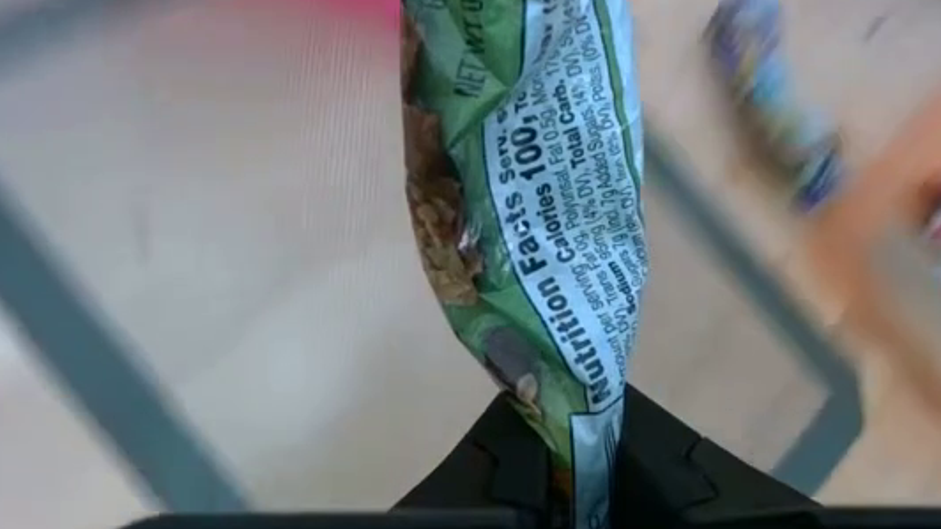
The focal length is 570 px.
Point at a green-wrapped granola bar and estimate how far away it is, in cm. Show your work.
Location: (526, 190)
Endpoints: (431, 281), (647, 270)
Size in the image = √((647 - 431)² + (281 - 270)²) = 216 px
True size ≈ 2.9 cm
Distance from the camera = focal length · true size / size in the image = 570 · 2.9 / 216 = 7.7 cm
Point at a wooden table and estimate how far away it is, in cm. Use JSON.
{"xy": [287, 314], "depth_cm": 24.9}
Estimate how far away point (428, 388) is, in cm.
25.7
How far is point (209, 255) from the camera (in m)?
0.25
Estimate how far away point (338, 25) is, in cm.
28.8
